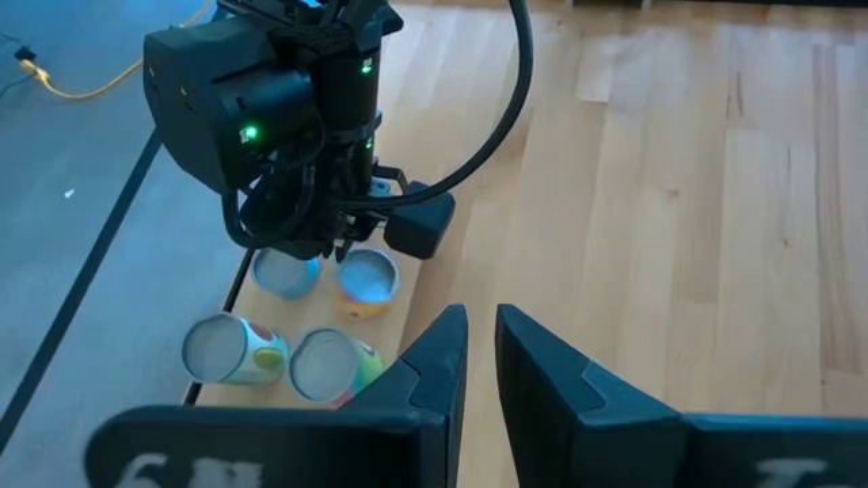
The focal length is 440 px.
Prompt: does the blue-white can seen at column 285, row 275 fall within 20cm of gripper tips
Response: No

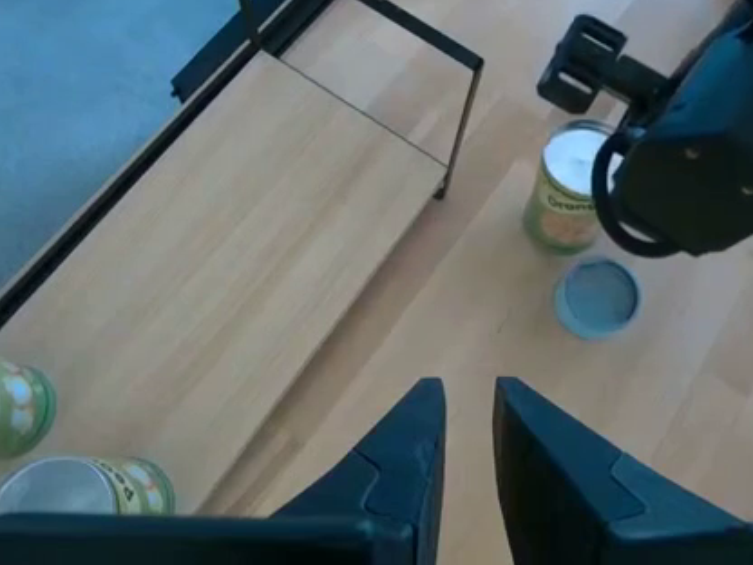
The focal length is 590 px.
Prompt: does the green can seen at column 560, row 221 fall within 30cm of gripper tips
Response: No

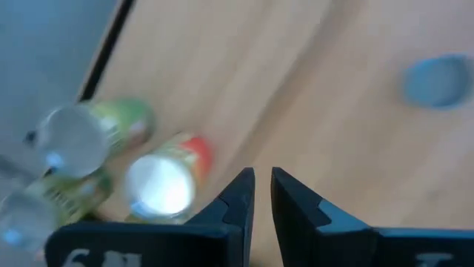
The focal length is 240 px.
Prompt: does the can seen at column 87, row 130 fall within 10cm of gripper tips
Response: No

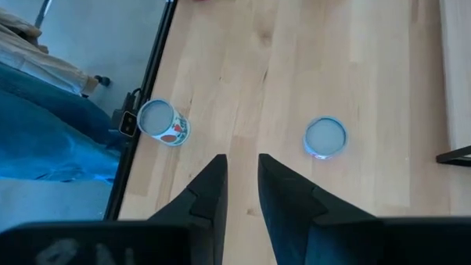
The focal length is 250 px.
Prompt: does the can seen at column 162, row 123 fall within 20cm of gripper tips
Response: No

